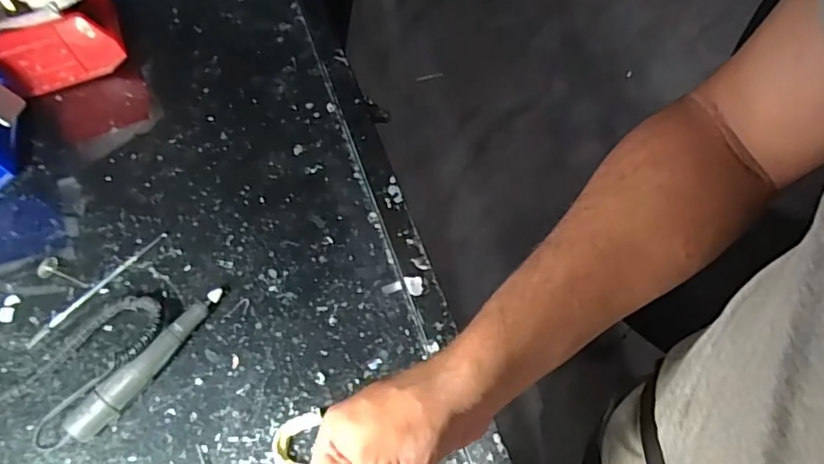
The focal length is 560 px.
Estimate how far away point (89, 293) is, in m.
0.56
